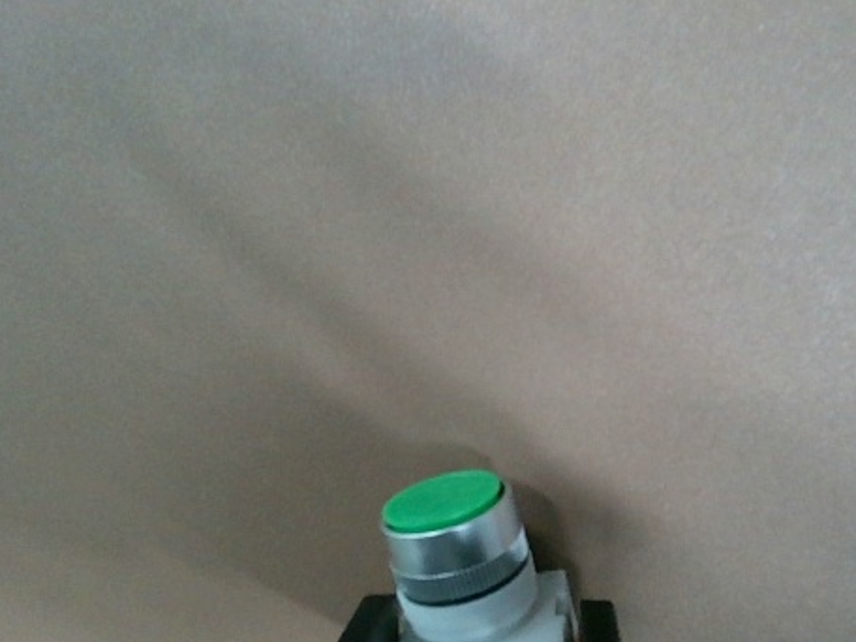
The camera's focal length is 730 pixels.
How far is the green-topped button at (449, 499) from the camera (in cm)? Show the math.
True size ≈ 2.4 cm
Opposite edges: (384, 521), (501, 482)
Size in the image = √((501 - 384)² + (521 - 482)²) = 123 px
Depth = focal length × true size / size in the image = 730 × 2.4 / 123 = 14.2 cm
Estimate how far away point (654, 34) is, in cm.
13.1
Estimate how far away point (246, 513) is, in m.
0.163
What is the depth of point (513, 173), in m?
0.140
